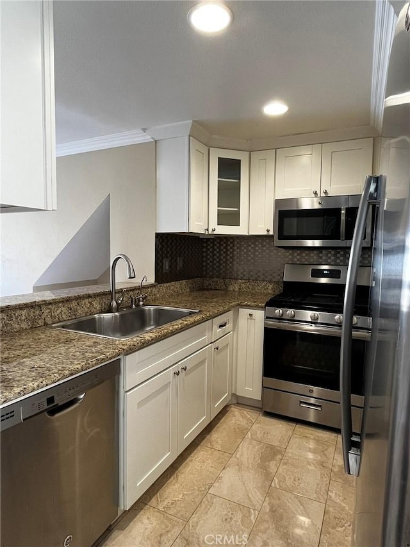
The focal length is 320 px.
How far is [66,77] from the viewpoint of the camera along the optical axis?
5.92 ft

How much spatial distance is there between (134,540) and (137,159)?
8.43 ft

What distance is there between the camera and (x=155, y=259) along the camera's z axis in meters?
2.77

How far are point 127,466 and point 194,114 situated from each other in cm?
221

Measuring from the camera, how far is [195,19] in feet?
4.37

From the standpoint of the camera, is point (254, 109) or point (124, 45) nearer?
point (124, 45)

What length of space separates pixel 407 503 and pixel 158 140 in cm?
278

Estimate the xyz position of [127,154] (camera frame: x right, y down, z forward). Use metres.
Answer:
(-0.68, -1.04, 2.82)

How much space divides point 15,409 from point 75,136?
2.53 metres

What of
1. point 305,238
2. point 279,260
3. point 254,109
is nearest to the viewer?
point 254,109

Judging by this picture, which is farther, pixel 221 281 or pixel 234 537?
pixel 221 281

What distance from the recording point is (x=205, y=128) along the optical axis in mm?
2584

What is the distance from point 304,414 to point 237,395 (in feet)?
1.91

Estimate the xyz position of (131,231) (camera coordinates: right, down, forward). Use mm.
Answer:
(-649, -369, 2852)

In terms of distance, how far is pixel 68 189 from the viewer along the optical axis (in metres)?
3.18

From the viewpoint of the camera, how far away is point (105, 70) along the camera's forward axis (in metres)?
1.73

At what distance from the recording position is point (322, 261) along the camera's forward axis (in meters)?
2.92

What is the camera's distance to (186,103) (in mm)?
2133

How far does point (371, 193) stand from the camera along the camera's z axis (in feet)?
2.88

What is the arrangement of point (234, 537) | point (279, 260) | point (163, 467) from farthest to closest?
1. point (279, 260)
2. point (163, 467)
3. point (234, 537)

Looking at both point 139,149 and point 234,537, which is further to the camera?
point 139,149

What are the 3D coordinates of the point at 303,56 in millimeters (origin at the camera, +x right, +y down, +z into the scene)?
(485, -1064, 1579)

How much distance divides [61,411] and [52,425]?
5cm
